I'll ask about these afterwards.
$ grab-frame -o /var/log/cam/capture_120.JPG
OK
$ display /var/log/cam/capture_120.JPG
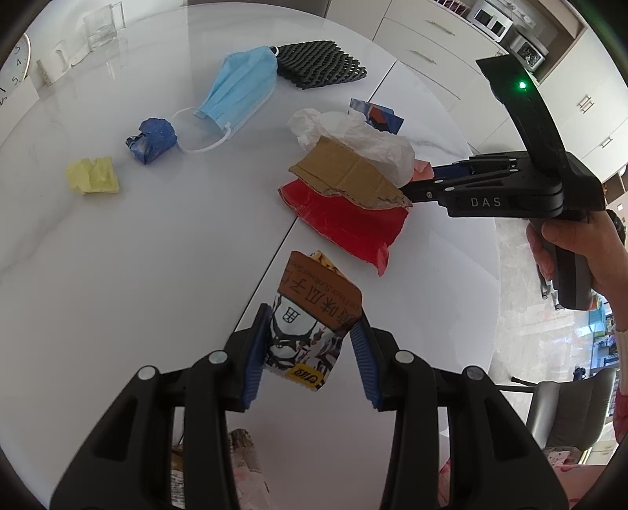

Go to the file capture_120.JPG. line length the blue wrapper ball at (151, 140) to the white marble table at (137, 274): 109 millimeters
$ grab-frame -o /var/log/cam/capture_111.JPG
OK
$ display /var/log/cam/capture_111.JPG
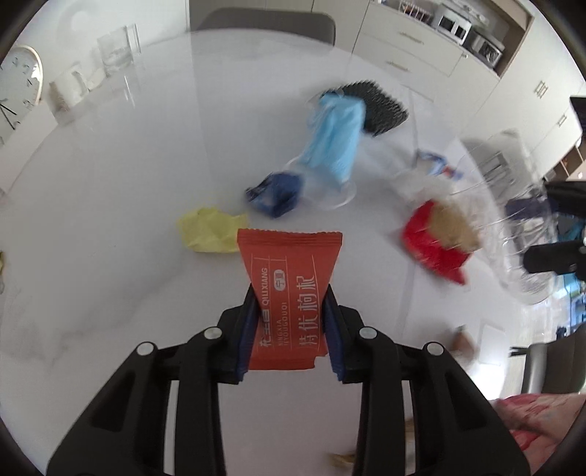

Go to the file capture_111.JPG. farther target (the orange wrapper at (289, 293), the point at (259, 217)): The point at (259, 217)
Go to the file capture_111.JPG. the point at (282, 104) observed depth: 281 millimeters
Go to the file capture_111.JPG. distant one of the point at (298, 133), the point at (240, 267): The point at (298, 133)
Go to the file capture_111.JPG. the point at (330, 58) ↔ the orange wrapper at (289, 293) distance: 554 millimeters
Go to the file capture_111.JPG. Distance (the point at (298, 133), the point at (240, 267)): 178 millimeters
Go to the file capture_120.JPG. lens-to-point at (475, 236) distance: 229 millimeters
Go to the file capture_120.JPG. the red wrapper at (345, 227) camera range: 178 millimeters
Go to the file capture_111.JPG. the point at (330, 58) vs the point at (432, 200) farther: The point at (330, 58)
